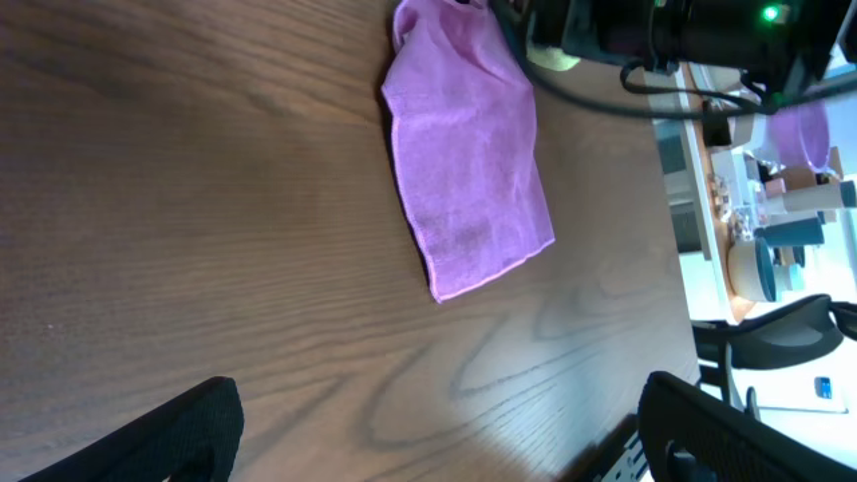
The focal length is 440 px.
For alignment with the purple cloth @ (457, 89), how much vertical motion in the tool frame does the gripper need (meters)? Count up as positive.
0.020
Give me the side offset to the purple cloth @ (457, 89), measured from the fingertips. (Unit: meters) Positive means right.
0.025
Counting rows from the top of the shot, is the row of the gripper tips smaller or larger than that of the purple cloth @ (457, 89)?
Larger.
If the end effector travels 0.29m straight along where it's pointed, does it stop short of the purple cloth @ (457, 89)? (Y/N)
Y.
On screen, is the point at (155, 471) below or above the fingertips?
Below.
